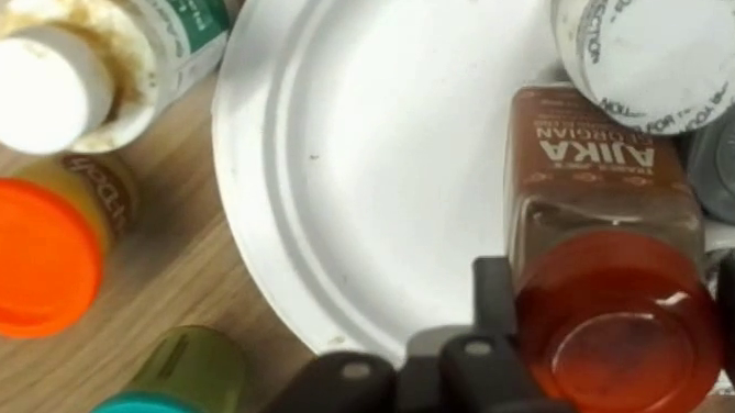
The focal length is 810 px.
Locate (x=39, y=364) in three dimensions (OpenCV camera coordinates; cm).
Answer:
(-12.9, 6.3, 34.2)

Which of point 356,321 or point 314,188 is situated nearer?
point 314,188

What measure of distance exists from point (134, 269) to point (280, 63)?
109 mm

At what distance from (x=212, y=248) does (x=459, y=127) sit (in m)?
0.104

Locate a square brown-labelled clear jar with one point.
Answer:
[591, 148]

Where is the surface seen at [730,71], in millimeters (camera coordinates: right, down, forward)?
(82, -31, 175)

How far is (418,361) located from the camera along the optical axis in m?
0.130

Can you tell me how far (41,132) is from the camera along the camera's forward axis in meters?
0.189

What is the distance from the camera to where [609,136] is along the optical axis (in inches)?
7.85

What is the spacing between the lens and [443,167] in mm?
282

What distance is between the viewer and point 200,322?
0.324 meters

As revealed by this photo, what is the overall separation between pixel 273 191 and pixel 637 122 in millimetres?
132

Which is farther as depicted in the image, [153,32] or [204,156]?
[204,156]

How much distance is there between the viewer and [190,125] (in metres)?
0.290

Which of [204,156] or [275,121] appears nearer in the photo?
[275,121]

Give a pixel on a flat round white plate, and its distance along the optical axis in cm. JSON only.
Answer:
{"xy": [401, 104], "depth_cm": 27.4}

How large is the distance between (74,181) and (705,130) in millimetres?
191

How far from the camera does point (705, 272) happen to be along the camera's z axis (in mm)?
169

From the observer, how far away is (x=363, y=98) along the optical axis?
0.899 ft
